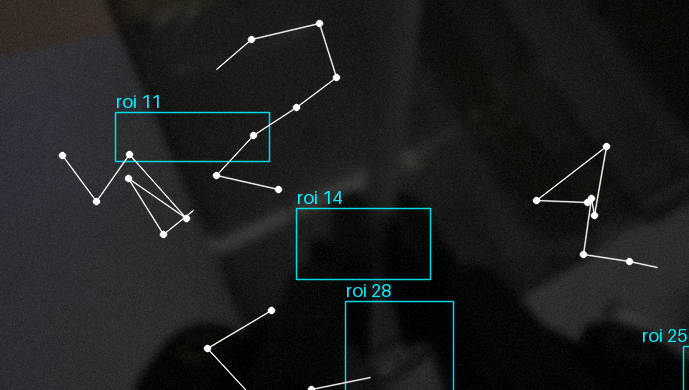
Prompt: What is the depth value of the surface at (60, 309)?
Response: 185 millimetres

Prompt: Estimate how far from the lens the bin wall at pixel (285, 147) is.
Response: 228 millimetres

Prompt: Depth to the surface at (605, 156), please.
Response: 266 millimetres

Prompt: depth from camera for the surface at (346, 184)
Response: 227 millimetres

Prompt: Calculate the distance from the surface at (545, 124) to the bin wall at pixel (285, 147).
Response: 152 millimetres

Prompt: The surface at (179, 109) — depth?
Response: 226 millimetres

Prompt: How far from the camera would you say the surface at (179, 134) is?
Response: 221 millimetres

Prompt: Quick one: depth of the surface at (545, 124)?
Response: 191 millimetres

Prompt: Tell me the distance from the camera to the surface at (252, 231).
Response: 209 millimetres

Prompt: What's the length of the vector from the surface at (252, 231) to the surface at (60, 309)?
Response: 106 millimetres

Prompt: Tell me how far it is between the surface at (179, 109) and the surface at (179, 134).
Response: 17 millimetres

